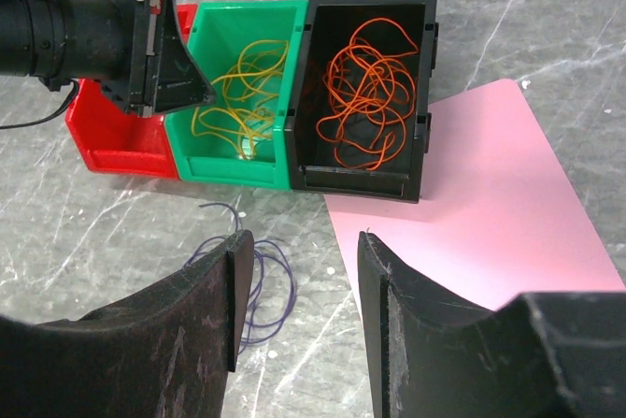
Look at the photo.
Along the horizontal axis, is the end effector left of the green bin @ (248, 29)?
No.

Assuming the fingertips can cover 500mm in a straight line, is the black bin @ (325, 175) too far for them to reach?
No.

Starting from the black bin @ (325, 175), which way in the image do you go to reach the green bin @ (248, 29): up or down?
up

